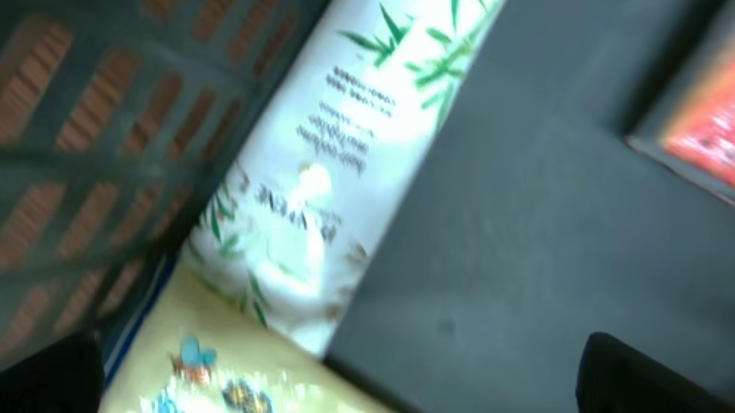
The spot at 707,89 — depth?
[1] 6.6cm
[2] 4.2cm
[3] 10.4cm
[4] 16.3cm
Answer: [4] 16.3cm
What's the depth of the spot at 540,385 in this frame?
[1] 40.2cm
[2] 20.6cm
Answer: [2] 20.6cm
How far does the camera sit from the spot at 526,404?
[1] 7.5cm
[2] 12.4cm
[3] 34.3cm
[4] 20.7cm
Answer: [4] 20.7cm
Between the spot at 707,89 and the spot at 9,379, what's the distance?
[1] 47.5cm
[2] 30.9cm
[3] 20.1cm
Answer: [3] 20.1cm
The spot at 718,341 vs the spot at 9,379: is the first one farther from the camera?
[1] No
[2] Yes
Answer: [2] Yes
Tell me the distance between the spot at 718,341 and the spot at 526,404.
[1] 7.8cm
[2] 5.5cm
Answer: [1] 7.8cm
Length of the straight line joining the spot at 555,295 and the spot at 540,385?
[1] 3.8cm
[2] 18.1cm
[3] 8.3cm
Answer: [1] 3.8cm
